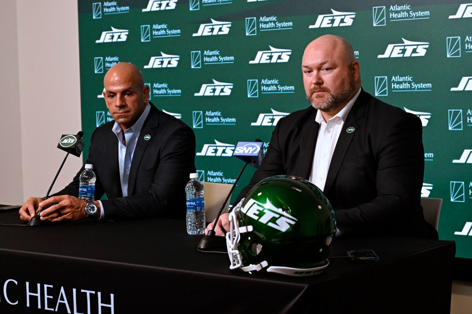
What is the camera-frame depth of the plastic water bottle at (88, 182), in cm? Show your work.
Opposite edges: (89, 163), (85, 201)
True size across the view ≈ 21.2 cm
Size in the image = √((89 − 85)² + (201 − 163)²) = 38 px
Focal length ≈ 530 px
Distance = focal length × true size / size in the image = 530 × 21.2 / 38 = 295.7 cm
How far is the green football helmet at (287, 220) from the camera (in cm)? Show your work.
Opposite edges: (226, 234), (335, 233)
True size across the view ≈ 27.8 cm
Size in the image = √((335 − 226)² + (234 − 233)²) = 109 px
Distance = focal length × true size / size in the image = 530 × 27.8 / 109 = 135.2 cm
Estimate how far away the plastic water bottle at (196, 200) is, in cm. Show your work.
Opposite edges: (194, 173), (195, 235)
True size across the view ≈ 25.6 cm
Size in the image = √((195 − 194)² + (235 − 173)²) = 62 px
Distance = focal length × true size / size in the image = 530 × 25.6 / 62 = 218.8 cm
